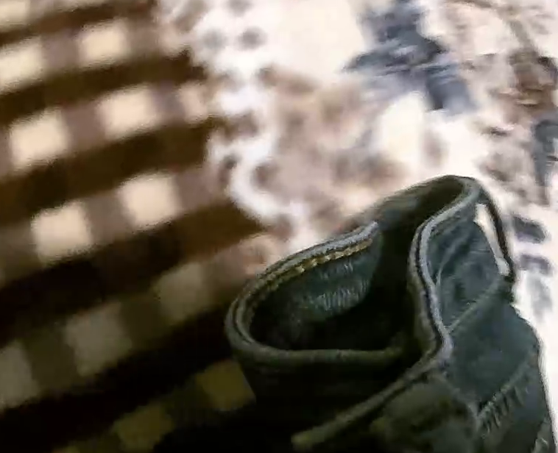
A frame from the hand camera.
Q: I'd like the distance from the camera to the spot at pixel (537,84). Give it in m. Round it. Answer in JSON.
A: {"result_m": 0.35}
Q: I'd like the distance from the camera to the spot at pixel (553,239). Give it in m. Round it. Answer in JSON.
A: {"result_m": 0.27}
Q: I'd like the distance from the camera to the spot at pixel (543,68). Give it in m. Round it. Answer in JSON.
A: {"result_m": 0.37}
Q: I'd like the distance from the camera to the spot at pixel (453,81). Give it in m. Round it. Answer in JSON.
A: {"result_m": 0.26}
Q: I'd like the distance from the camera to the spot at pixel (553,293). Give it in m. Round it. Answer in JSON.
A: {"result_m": 0.25}
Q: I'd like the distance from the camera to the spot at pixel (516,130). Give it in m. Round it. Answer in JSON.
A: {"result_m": 0.29}
